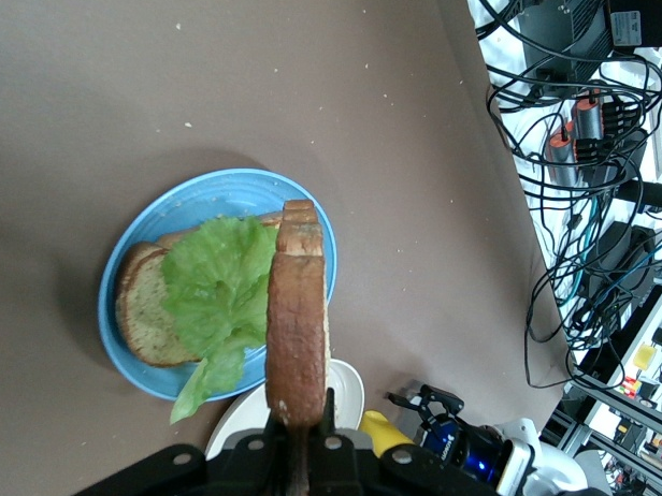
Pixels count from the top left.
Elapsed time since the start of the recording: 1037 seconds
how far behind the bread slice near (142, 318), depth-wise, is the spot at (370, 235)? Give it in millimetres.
149
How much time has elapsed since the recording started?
The elapsed time is 1037 seconds.
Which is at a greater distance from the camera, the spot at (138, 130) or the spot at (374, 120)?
spot at (374, 120)
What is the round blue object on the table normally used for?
It is a plate, which is normally used for holding or serving food.
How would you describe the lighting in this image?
Bright, with soft shadows
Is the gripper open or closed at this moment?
Closed around a bread slice
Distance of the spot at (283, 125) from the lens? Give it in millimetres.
340
